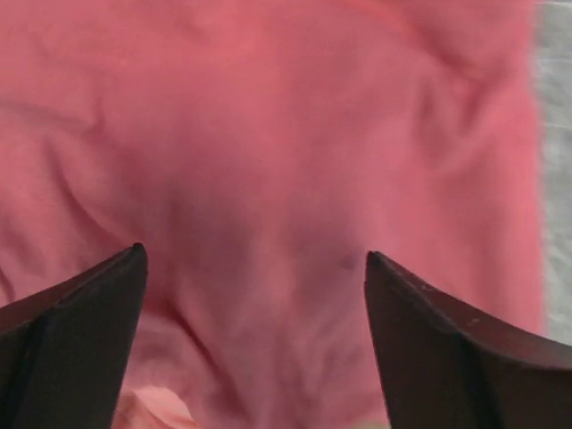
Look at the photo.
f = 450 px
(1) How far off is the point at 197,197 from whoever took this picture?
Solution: Approx. 0.160 m.
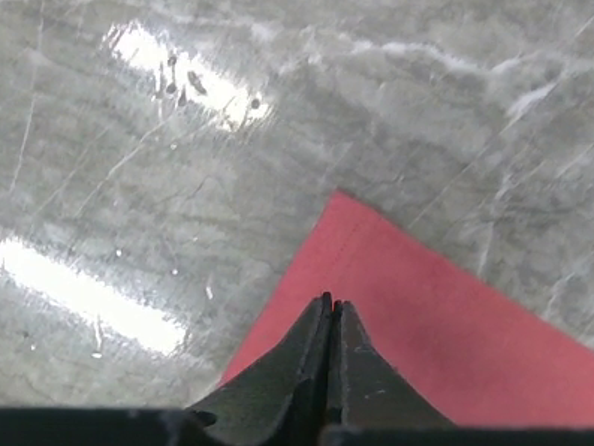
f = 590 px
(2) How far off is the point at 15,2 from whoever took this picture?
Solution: Approx. 0.208 m.
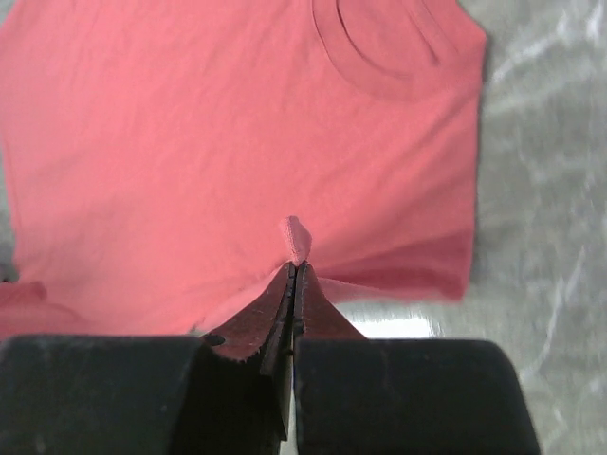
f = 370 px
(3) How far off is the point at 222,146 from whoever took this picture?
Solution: Approx. 0.354 m.
